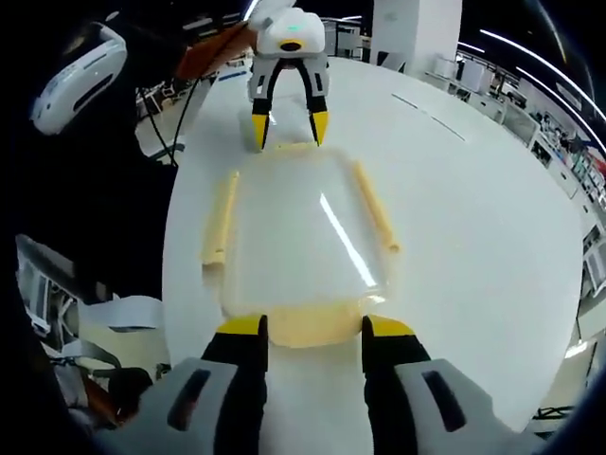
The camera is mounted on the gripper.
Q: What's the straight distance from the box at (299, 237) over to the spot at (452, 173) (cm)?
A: 25.0 cm.
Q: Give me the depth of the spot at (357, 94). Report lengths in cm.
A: 46.2 cm.
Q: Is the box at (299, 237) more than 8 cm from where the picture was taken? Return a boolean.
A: True
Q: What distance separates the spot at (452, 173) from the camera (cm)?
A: 24.3 cm.
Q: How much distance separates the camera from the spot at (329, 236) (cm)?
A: 18.0 cm.
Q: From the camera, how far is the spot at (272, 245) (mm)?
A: 176 mm.
